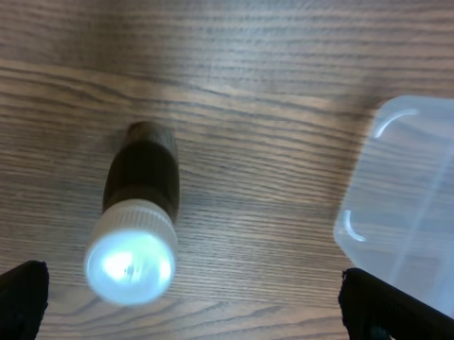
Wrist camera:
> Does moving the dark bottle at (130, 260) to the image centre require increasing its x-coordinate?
yes
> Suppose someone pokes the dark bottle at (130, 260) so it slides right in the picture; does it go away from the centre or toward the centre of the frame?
toward the centre
